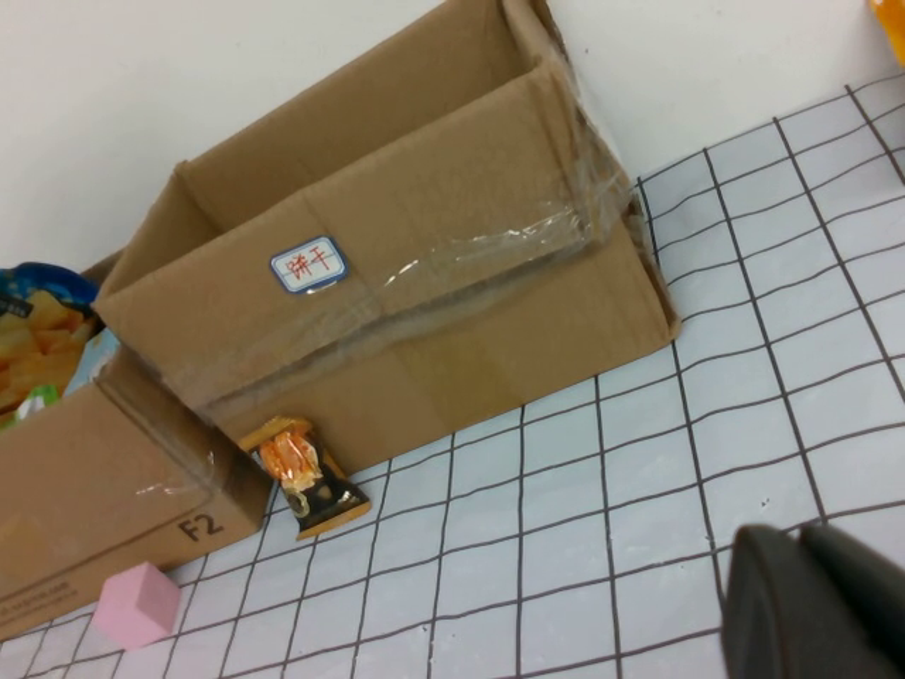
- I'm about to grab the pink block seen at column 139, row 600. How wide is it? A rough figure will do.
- 5 centimetres or so.
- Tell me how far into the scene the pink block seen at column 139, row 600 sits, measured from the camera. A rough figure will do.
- The pink block seen at column 139, row 600 sits about 54 centimetres away.
